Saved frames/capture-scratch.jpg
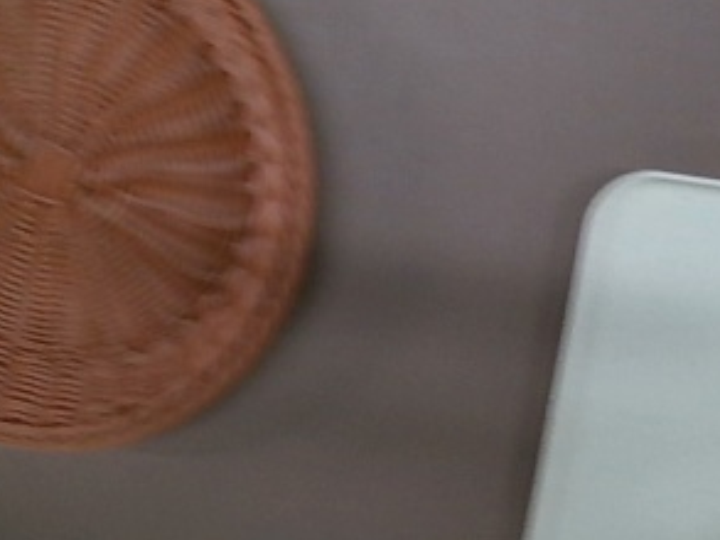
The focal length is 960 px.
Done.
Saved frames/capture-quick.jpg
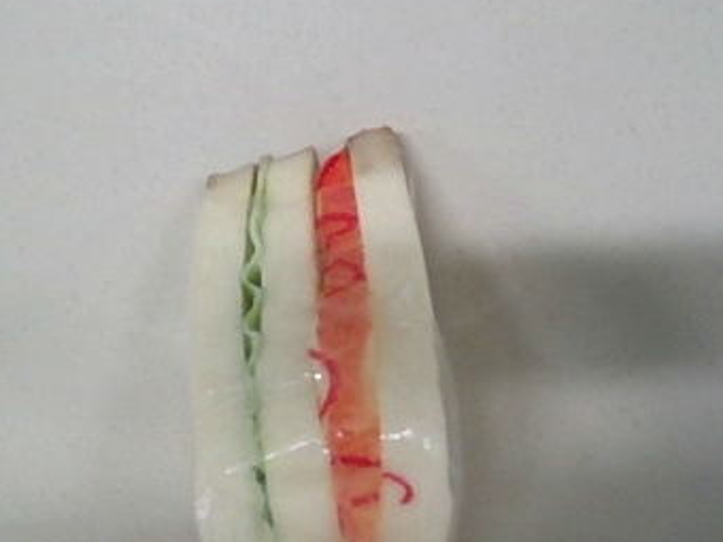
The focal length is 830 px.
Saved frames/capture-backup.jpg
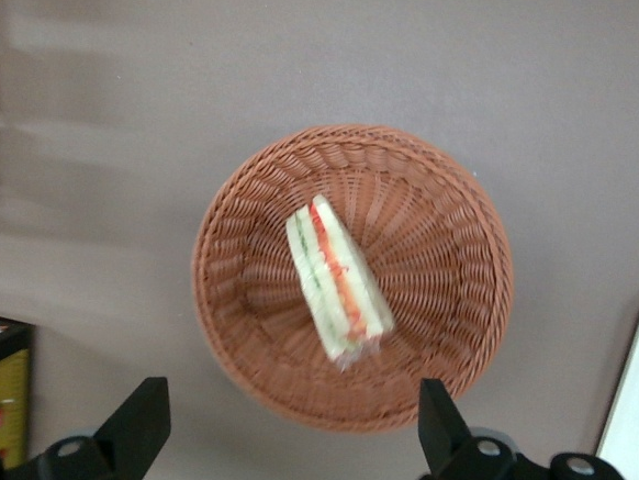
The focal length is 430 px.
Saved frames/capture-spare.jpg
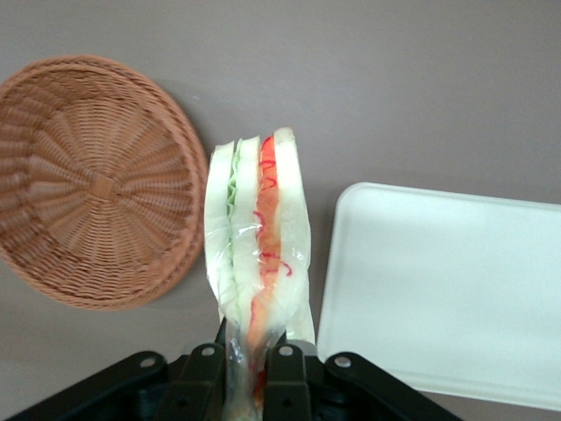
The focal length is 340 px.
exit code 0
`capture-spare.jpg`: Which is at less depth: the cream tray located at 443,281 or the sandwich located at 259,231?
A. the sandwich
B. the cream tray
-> A. the sandwich
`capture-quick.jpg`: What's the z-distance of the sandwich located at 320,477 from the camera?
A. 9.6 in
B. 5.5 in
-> B. 5.5 in
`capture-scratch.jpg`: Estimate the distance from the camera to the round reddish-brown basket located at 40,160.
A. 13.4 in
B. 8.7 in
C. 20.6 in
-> C. 20.6 in
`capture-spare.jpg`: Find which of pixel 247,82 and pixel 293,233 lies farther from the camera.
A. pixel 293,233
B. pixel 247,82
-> B. pixel 247,82
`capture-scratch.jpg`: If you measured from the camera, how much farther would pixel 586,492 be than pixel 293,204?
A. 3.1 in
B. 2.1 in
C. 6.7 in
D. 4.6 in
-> A. 3.1 in
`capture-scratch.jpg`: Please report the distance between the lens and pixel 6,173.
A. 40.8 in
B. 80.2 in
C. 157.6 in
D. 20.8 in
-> D. 20.8 in
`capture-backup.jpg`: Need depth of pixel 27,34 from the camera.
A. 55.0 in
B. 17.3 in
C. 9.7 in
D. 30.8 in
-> B. 17.3 in
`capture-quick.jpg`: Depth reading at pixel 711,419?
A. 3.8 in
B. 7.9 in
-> B. 7.9 in
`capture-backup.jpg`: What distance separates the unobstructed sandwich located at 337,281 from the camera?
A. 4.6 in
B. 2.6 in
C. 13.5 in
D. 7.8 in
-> C. 13.5 in
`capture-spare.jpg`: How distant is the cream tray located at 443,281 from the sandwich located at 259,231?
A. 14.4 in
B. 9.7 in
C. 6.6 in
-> A. 14.4 in
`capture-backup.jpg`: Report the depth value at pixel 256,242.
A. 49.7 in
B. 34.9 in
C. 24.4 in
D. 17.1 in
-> D. 17.1 in
